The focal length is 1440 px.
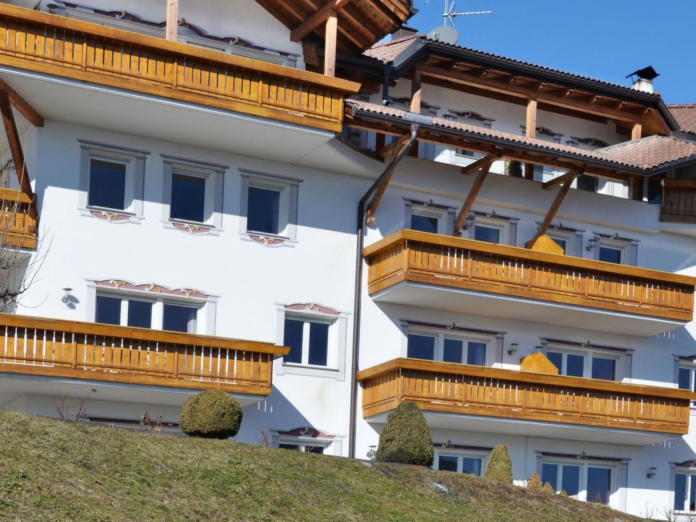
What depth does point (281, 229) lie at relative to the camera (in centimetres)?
3924

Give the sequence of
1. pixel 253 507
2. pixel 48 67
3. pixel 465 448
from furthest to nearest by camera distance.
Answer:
pixel 465 448, pixel 48 67, pixel 253 507

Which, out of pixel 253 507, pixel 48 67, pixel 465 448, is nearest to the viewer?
pixel 253 507

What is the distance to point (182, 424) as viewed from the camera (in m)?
32.2

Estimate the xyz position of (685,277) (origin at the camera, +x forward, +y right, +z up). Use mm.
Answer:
(43184, 10262, -511)

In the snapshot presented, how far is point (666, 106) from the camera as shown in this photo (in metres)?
46.3

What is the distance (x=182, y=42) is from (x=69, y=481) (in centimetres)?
1505

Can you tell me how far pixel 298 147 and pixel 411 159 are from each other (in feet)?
16.0

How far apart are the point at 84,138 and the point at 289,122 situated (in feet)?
16.8

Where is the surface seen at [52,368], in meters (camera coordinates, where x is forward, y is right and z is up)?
(33.16, -6.63, -2.43)

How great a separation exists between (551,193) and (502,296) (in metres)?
5.24

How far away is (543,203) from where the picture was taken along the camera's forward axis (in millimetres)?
44086

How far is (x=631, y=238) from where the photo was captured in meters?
45.7

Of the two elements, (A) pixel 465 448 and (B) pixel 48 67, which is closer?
(B) pixel 48 67

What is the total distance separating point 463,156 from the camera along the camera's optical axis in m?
43.8

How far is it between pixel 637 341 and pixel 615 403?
4.21 m

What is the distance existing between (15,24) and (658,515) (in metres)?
23.8

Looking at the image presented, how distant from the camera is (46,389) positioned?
3416 cm

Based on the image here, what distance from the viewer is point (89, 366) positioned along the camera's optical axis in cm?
3359

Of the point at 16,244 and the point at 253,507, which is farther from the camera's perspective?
the point at 16,244

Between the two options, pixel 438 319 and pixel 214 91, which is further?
pixel 438 319

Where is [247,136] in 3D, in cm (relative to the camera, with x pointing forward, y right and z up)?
(3727, -256, 318)

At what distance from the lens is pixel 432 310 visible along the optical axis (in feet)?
136
